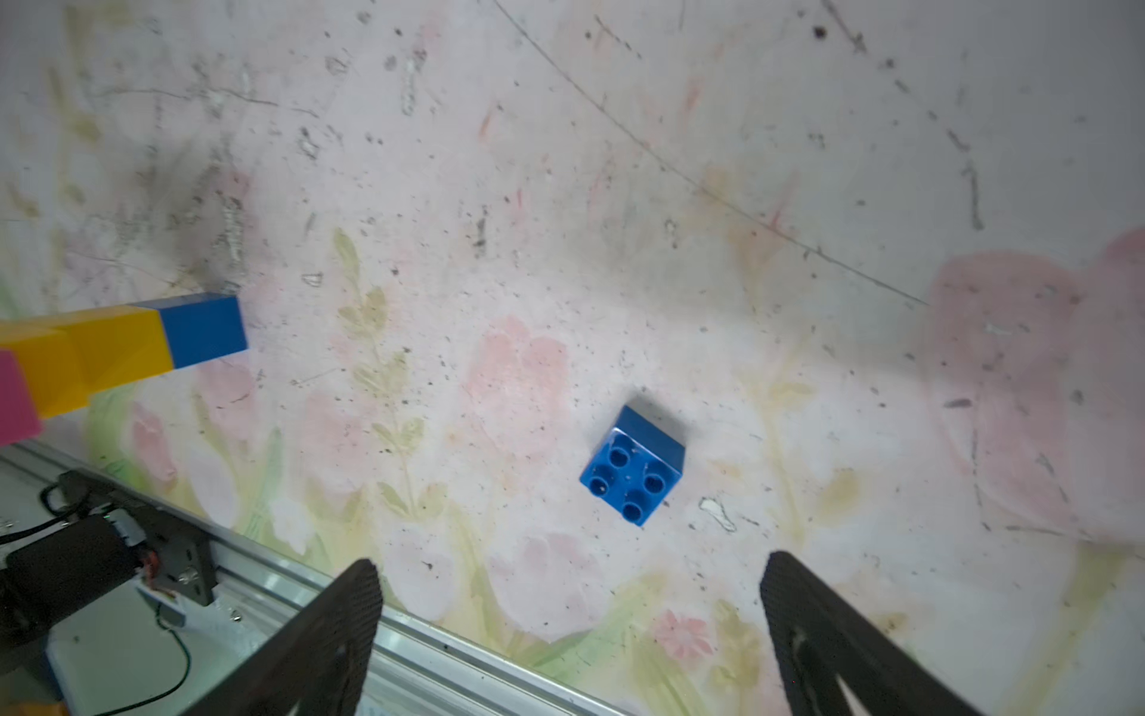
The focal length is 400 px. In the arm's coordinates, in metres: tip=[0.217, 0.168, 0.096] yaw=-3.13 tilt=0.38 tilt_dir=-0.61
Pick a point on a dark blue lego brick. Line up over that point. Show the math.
Dark blue lego brick: pixel (634, 471)
Spot straight below the gripper: (624, 443)
Gap right in the image ≈ 0.004 m
Gap up in the image ≈ -0.011 m
Image right, in the arm's axes = (cos(yaw), sin(yaw)) = (cos(-3.13), sin(-3.13)) = (-1.000, -0.012)
Image up, in the arm's axes = (-sin(yaw), cos(yaw)) = (0.012, -1.000)
Move = gap right · image right + gap up · image up = 0.004 · (-1.000, -0.012) + (-0.011) · (0.012, -1.000) = (-0.004, 0.011) m
Goal = tip + move = (0.217, 0.168) + (-0.004, 0.011) = (0.213, 0.179) m
Distance to move = √((-0.004)² + 0.011²) = 0.012 m
Lined up to begin with (within 0.02 m)? 0.012 < 0.02, so yes
